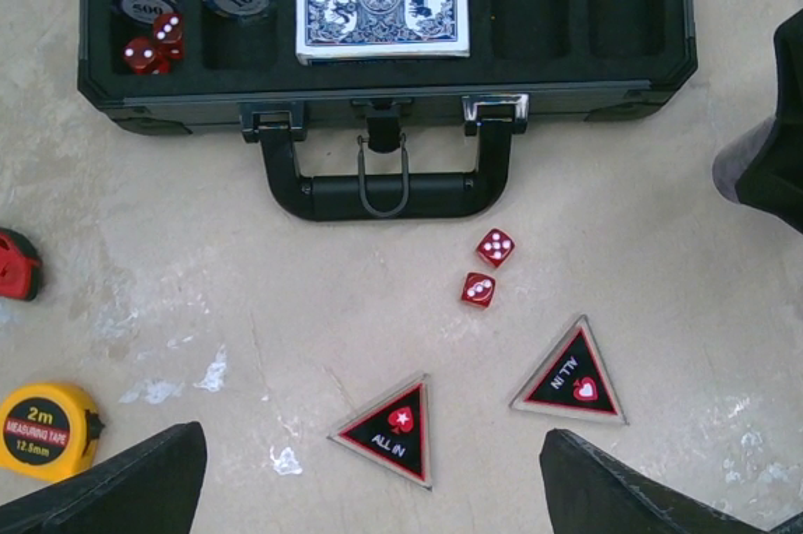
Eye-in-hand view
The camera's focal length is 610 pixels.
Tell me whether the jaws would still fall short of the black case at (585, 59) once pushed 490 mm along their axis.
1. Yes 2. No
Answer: 2.
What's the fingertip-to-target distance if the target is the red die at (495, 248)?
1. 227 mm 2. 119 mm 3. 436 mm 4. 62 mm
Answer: 1.
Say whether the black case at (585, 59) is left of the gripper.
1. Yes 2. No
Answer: 2.
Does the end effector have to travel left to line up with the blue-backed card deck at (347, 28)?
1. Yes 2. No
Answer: 1.
